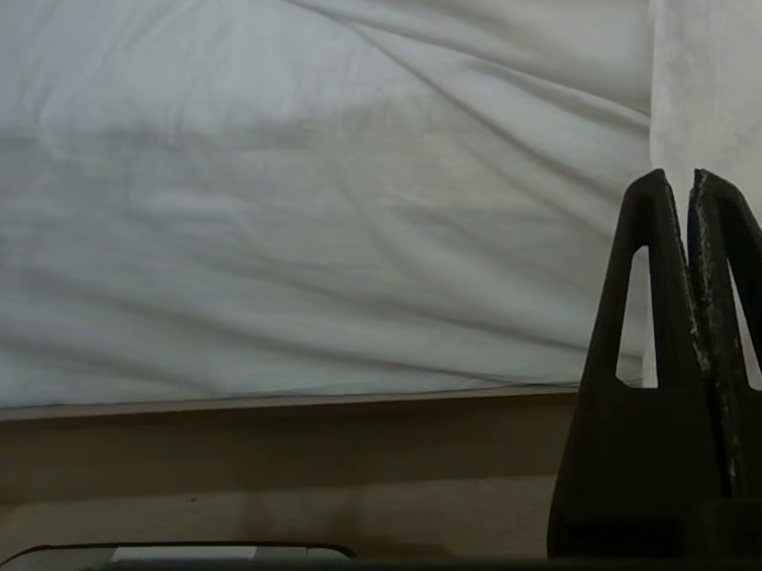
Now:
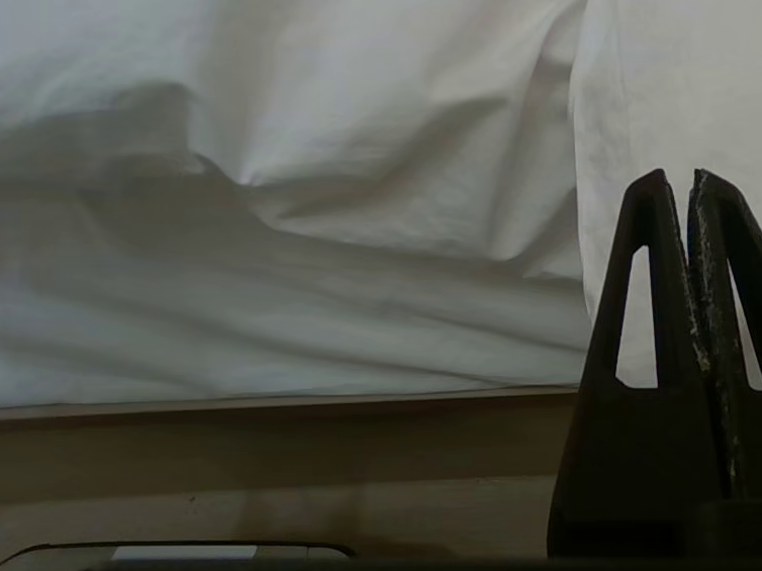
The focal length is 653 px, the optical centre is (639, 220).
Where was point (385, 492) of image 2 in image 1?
[389, 492]
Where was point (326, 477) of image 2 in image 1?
[328, 477]
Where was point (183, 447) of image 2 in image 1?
[180, 447]
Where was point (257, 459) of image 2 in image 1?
[256, 459]
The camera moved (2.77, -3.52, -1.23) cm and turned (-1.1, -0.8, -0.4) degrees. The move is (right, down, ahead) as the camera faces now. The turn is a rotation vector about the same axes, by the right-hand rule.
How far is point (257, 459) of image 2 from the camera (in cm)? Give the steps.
In image 1: (256, 459)
Lens distortion: small
Corrected for the turn = (256, 459) rotated by (1.1, 0.8, 0.4) degrees = (269, 440)
Parallax in y = 440 - 459 = -19 px
Pixels from centre = 440 - 220 = 220 px
Depth = (focal length · move down - pixels from centre · move ahead) / parallax = (653 · (-3.52) - 220 · (-1.23)) / (-19) = (-2298.56 - (-270.6)) / (-19) = -2027.96 / (-19) = 106.7 cm
